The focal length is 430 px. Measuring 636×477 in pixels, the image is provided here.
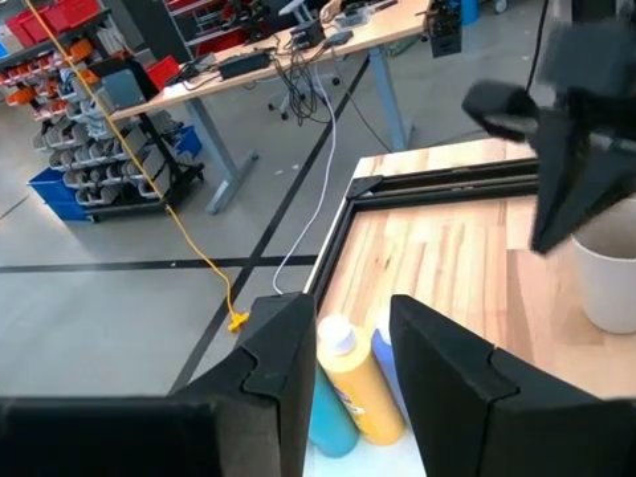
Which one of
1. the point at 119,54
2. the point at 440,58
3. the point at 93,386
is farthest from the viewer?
the point at 440,58

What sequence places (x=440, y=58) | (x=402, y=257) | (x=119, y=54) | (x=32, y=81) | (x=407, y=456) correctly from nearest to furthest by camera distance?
1. (x=407, y=456)
2. (x=402, y=257)
3. (x=119, y=54)
4. (x=32, y=81)
5. (x=440, y=58)

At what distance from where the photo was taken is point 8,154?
204.19 inches

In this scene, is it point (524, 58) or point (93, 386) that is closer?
point (93, 386)

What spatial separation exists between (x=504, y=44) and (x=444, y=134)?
50.75 inches

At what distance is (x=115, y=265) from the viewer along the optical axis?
2643 mm

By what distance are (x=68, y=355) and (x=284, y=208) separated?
1.351 m

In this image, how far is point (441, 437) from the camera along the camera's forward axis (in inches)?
2.91

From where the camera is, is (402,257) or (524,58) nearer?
(402,257)

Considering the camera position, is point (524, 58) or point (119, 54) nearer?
point (119, 54)

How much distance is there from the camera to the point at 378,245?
67.5 cm

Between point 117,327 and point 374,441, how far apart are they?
2044 millimetres

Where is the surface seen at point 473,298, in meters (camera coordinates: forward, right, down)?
(0.535, 0.195, 0.076)

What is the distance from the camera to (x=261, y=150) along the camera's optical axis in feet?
10.691

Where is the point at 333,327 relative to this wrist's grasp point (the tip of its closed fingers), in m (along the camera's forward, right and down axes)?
(0.245, 0.003, 0.054)

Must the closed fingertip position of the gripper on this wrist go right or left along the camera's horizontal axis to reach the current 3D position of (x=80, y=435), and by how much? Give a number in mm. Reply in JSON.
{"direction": "left", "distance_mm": 29}

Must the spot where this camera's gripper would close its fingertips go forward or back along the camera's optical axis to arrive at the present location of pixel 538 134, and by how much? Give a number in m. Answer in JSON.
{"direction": "forward", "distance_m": 0.169}

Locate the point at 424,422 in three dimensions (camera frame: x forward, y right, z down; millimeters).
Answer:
(82, 21, 35)

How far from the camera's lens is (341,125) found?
123.86 inches

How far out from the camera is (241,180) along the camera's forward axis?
2.973 m

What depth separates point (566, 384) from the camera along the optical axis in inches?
2.42

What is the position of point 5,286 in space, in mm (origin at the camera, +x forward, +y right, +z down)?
(2924, -2156, 335)

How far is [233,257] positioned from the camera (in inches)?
90.58

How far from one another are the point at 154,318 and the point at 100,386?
0.384m

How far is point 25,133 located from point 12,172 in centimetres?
57.9

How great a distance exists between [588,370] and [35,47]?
292.9cm

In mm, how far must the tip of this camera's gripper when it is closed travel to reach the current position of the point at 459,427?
45
